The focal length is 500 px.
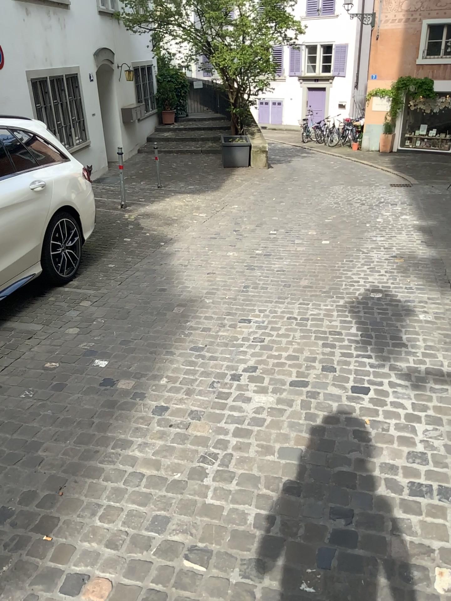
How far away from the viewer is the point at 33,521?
196 centimetres

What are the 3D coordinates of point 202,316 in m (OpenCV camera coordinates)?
(-0.17, 0.17, 3.78)

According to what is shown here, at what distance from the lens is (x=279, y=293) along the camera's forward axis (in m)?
4.18

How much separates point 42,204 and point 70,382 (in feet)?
5.77

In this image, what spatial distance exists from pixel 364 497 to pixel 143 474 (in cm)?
94

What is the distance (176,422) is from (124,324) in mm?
1326

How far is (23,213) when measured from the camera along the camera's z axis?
380cm

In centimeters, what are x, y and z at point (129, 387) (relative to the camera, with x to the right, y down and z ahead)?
(-55, 54, 288)

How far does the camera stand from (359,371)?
2953 mm

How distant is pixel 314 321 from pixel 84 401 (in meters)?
1.72

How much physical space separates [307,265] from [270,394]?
2324 millimetres

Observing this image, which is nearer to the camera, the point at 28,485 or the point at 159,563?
the point at 159,563

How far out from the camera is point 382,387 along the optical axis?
278cm

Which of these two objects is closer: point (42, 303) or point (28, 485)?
point (28, 485)

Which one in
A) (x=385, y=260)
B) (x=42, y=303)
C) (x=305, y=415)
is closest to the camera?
(x=305, y=415)

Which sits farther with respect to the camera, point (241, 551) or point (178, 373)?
point (178, 373)

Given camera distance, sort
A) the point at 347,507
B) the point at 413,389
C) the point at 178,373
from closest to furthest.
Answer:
1. the point at 347,507
2. the point at 413,389
3. the point at 178,373

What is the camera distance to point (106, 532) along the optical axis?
1.89 meters

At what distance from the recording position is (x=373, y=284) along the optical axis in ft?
14.1

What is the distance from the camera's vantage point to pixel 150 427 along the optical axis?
2520mm

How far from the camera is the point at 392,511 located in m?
1.94

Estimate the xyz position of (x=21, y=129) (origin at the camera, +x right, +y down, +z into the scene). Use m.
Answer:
(-1.75, -1.42, 4.30)

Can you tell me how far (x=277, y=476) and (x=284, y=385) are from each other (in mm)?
751
